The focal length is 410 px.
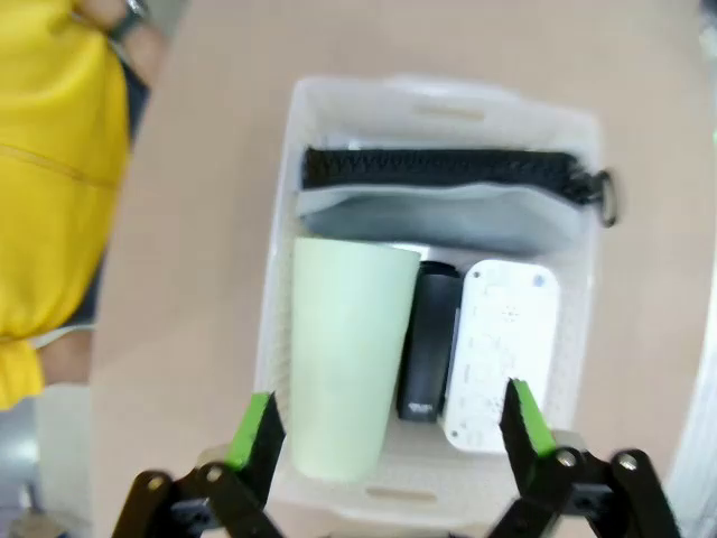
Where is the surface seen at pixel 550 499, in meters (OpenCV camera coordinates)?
(0.044, 0.051, 0.075)

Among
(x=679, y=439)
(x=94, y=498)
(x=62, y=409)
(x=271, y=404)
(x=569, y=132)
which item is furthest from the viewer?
(x=62, y=409)

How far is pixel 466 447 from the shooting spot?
0.272 m

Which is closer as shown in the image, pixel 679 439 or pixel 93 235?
pixel 679 439

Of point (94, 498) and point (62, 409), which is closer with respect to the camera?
point (94, 498)

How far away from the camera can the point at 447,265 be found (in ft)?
0.960

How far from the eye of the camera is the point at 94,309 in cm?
45.4

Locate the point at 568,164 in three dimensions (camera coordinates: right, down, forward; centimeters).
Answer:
(13.0, -6.9, 22.3)

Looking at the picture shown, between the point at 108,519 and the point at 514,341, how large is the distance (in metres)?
0.466

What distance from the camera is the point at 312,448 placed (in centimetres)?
26.4

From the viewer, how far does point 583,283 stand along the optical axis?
0.830ft

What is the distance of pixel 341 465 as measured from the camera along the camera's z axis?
26.3cm

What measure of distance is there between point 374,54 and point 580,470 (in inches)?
14.18

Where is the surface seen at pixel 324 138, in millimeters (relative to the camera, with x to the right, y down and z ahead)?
(-29, -114, 326)

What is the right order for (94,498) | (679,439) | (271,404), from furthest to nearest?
1. (94,498)
2. (679,439)
3. (271,404)

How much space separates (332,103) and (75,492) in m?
1.911

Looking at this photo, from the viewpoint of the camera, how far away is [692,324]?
306mm

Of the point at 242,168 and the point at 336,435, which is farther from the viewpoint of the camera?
the point at 242,168

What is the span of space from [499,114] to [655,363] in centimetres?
27.4

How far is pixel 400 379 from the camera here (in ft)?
0.961

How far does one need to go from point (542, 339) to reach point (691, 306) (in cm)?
20.4

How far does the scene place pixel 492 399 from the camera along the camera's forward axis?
0.889 ft

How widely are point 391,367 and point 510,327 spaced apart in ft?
0.289
